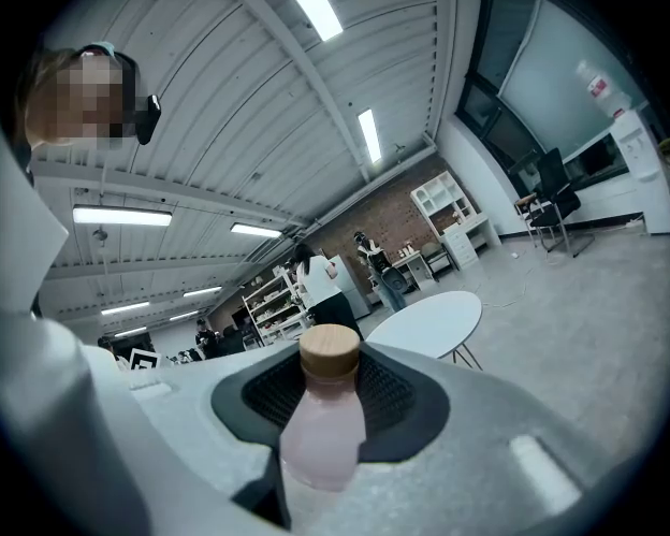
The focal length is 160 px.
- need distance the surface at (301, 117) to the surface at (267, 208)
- The distance is about 1787 millimeters.
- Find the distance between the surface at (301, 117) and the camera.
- I'd estimate 1526 millimeters.
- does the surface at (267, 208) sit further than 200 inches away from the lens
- no
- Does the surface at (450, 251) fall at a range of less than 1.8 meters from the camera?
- no
